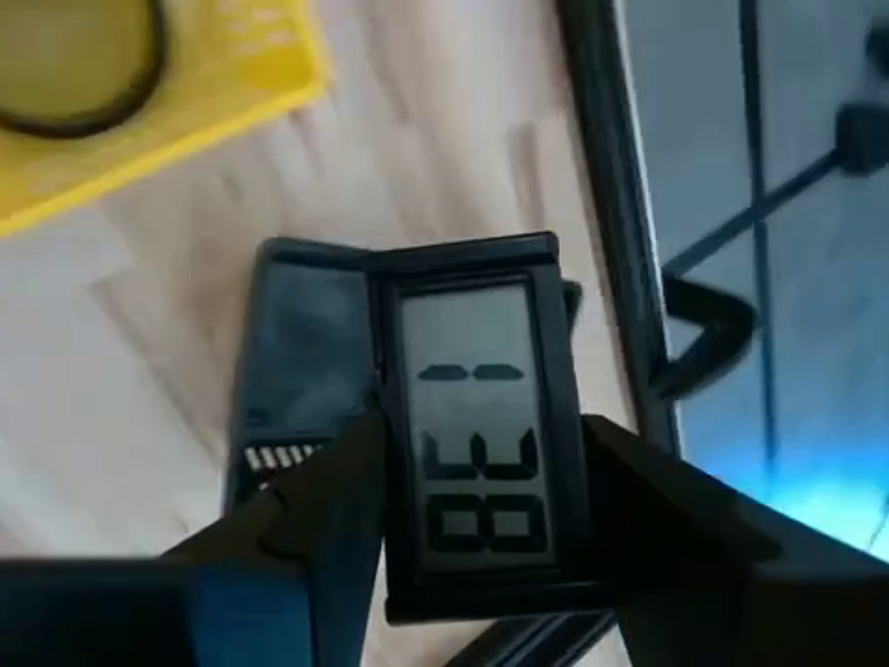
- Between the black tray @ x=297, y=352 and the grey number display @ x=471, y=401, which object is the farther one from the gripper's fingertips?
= black tray
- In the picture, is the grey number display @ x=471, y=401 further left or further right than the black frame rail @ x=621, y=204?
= left
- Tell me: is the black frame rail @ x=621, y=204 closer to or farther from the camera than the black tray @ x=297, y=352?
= farther
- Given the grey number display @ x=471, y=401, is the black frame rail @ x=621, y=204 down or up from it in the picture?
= up
